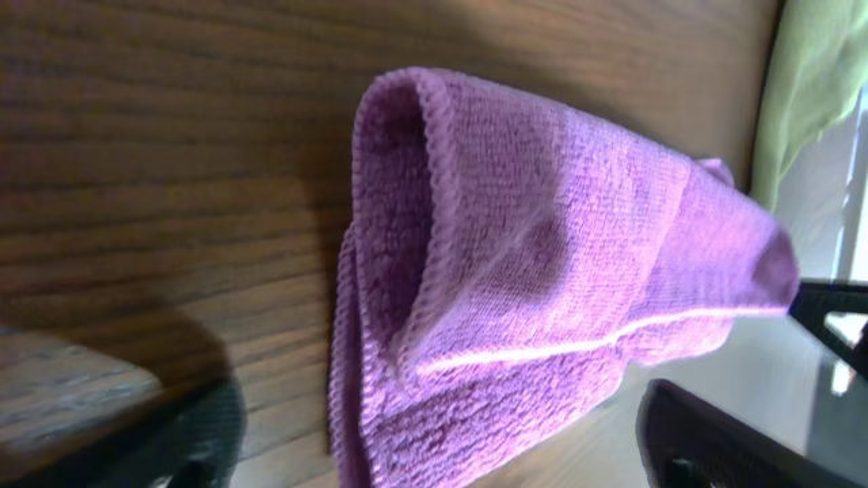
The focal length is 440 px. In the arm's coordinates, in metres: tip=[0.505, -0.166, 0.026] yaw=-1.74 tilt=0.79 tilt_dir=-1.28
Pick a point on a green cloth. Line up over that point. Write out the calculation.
Green cloth: at (818, 67)
Spot straight below the gripper: (382, 373)
Offset right in the picture ~ 0.383 m
Offset up in the picture ~ 0.138 m
Picture right, in the arm's axes = (cos(yaw), sin(yaw)) = (cos(-1.74), sin(-1.74)) = (-0.168, -0.986)
Picture up, in the arm's axes = (-sin(yaw), cos(yaw)) = (0.986, -0.168)
Move = offset right * picture right + offset up * picture up = 0.383 * (-0.168, -0.986) + 0.138 * (0.986, -0.168) = (0.072, -0.401) m
New position = tip + move = (0.505, -0.166) + (0.072, -0.401) = (0.577, -0.567) m
Distance to move = sqrt(0.072**2 + (-0.401)**2) = 0.407 m
Lined up to begin with (within 0.02 m)? 0.407 >= 0.02, so no
